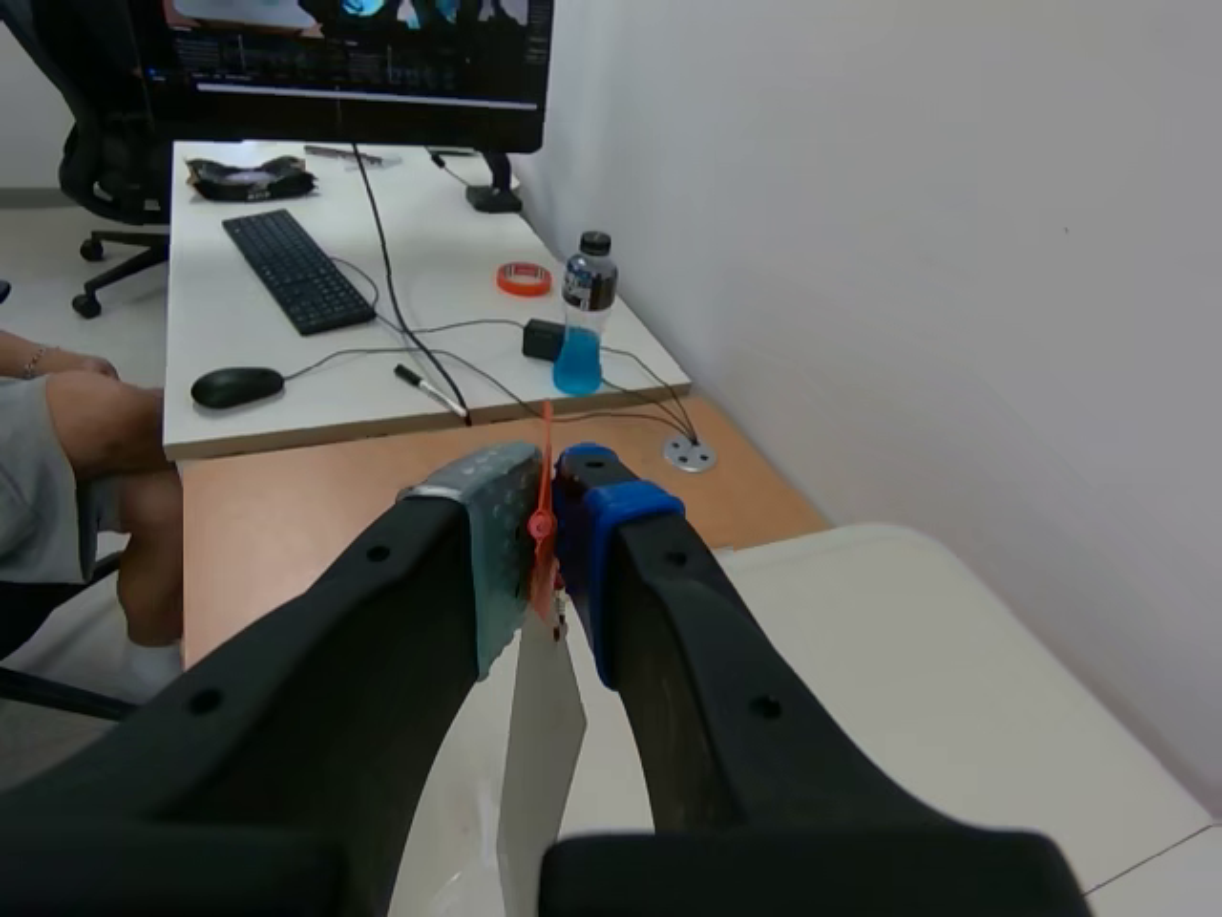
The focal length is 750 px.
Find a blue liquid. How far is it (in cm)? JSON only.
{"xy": [579, 367], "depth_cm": 103.8}
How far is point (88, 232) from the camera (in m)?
2.502
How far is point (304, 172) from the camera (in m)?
1.403
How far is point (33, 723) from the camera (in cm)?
127.9
